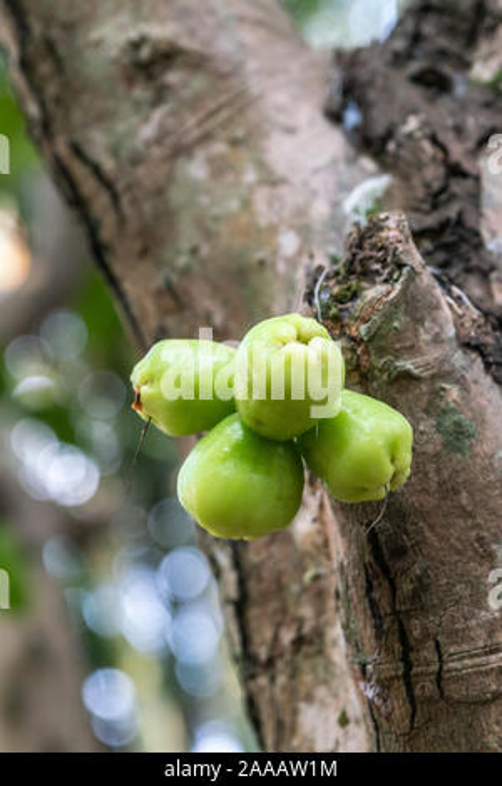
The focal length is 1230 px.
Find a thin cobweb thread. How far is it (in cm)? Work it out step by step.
Location: (136, 455)
Edges: (128, 492), (149, 418)
Size in the image = √((149 − 128)² + (492 − 418)²) = 77 px
Physical size ≈ 3.0 cm
Distance from the camera = focal length × physical size ÷ size in the image = 1230 × 3.0 ÷ 77 = 47.9 cm
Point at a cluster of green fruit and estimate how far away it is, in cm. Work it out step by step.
Location: (268, 425)
Edges: (134, 388), (409, 462)
Size in the image = √((409 − 134)² + (462 − 388)²) = 285 px
Physical size ≈ 10.0 cm
Distance from the camera = focal length × physical size ÷ size in the image = 1230 × 10.0 ÷ 285 = 43.2 cm
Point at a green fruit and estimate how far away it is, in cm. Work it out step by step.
Location: (241, 482)
Edges: (179, 470), (300, 494)
Size in the image = √((300 − 179)² + (494 − 470)²) = 123 px
Physical size ≈ 4.3 cm
Distance from the camera = focal length × physical size ÷ size in the image = 1230 × 4.3 ÷ 123 = 43.0 cm
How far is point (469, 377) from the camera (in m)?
0.471
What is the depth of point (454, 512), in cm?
45.6
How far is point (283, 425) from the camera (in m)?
0.428
